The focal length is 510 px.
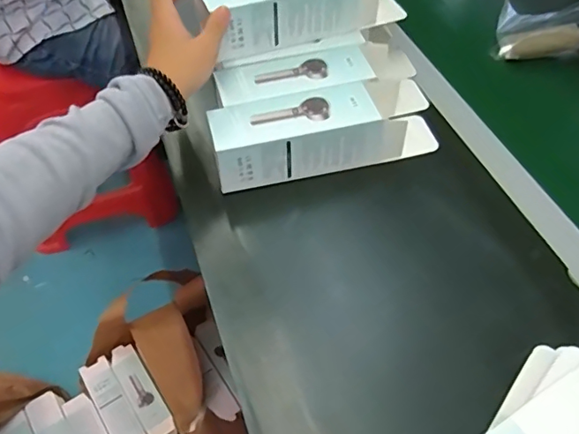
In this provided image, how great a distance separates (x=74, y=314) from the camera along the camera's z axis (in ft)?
4.326

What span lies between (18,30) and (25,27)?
0.014 metres

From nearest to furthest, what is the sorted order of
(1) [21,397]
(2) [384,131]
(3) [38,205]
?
(3) [38,205]
(2) [384,131]
(1) [21,397]

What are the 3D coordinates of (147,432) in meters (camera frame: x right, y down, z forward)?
(-0.281, 0.428, 1.003)

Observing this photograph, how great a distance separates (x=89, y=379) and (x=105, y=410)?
0.265 ft

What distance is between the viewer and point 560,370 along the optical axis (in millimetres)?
359

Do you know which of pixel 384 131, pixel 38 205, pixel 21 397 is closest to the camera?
pixel 38 205

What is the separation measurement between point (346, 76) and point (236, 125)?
0.429ft

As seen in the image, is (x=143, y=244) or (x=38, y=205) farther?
(x=143, y=244)

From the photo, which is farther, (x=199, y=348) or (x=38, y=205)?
(x=199, y=348)

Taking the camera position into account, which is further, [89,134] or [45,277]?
[45,277]

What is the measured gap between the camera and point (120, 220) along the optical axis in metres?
1.330

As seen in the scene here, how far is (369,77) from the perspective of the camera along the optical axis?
52.1 centimetres

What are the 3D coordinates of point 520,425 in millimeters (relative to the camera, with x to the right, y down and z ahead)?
(149, 134, 325)

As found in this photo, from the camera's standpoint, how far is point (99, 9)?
98.6cm

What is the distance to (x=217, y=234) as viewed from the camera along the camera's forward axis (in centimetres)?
49.7

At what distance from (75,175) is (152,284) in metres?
0.761

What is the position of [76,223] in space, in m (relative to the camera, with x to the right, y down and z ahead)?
(-0.545, 0.017, 1.293)

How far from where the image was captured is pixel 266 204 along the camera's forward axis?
0.519 meters

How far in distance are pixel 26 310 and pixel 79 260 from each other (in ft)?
0.573

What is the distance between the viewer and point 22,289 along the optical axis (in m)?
1.274

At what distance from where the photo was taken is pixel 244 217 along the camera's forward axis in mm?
518

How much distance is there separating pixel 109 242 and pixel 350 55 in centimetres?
99.2
